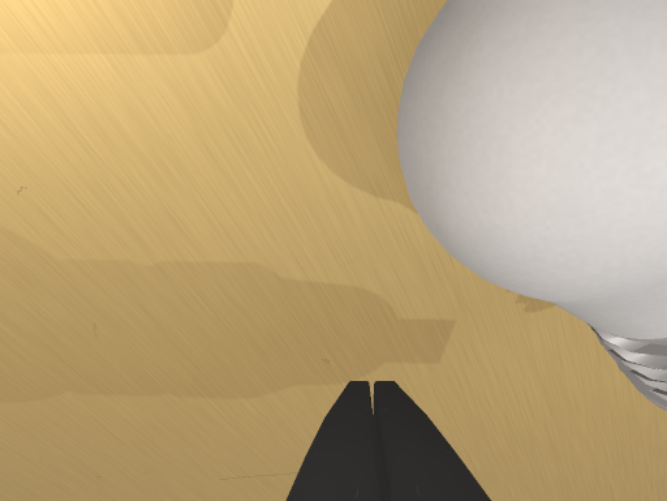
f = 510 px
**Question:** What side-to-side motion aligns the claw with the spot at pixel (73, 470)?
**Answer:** Left 9.4 cm.

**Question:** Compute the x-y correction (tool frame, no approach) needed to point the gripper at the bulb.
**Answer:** Right 1.1 cm, up 6.2 cm.

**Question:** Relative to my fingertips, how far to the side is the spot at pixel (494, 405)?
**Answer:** Right 3.5 cm.

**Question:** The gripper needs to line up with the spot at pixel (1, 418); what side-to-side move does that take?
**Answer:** Left 10.6 cm.

